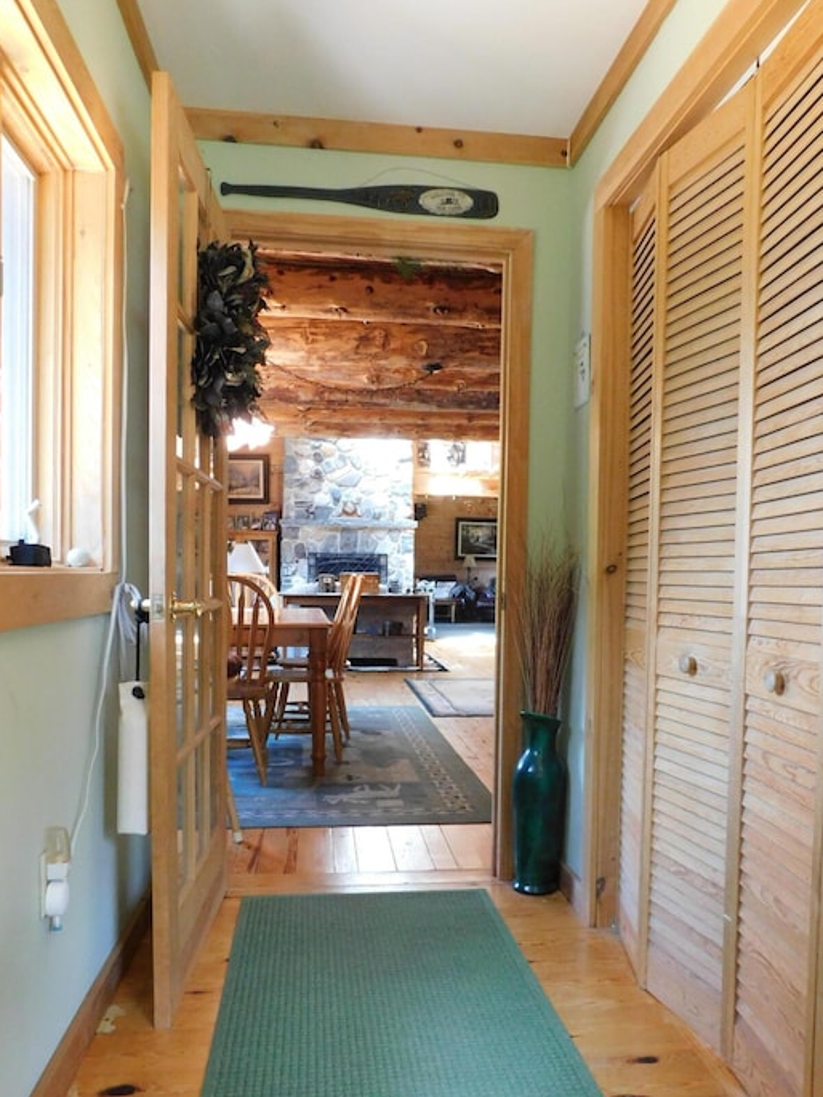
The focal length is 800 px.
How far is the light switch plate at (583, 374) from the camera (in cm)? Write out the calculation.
Edges: (582, 334), (582, 406)
True size ≈ 21.9 cm
Size in pixels = 406 − 334 = 72 px
Depth = focal length × true size ÷ size in pixels = 800 × 21.9 ÷ 72 = 243.3 cm
